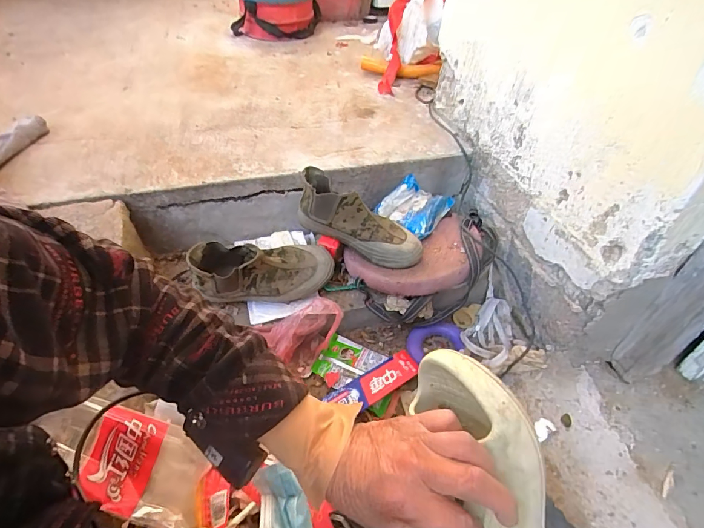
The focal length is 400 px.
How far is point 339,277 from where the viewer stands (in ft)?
2.496

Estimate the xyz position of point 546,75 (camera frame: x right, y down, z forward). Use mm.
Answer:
(286, -277, 607)

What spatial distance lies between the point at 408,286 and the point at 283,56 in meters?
0.899

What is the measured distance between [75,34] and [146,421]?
1395 millimetres

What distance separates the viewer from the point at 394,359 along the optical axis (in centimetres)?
66.9

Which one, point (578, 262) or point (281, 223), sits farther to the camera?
point (281, 223)

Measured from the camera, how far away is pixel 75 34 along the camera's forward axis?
1.278 meters

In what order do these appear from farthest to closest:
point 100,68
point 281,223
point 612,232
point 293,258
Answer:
point 100,68
point 281,223
point 293,258
point 612,232

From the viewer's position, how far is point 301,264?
0.695 meters

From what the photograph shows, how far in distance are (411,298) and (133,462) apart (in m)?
0.474

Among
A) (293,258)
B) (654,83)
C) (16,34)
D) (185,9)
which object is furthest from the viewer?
(185,9)

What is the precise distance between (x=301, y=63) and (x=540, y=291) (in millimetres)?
905

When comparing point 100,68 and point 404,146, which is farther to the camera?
point 100,68

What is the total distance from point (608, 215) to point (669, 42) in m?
0.198

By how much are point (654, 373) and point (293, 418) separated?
0.611 meters

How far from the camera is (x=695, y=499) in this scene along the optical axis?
517 millimetres

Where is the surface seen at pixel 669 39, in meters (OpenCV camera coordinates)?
(0.329, -0.233, 0.432)

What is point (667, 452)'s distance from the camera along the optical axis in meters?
0.558

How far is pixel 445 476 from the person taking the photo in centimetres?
24.9

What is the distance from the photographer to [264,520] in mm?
453

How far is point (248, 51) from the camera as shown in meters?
1.252

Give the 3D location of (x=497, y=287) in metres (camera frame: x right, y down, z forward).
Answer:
(0.281, 0.047, 0.787)

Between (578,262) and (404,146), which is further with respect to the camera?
(404,146)
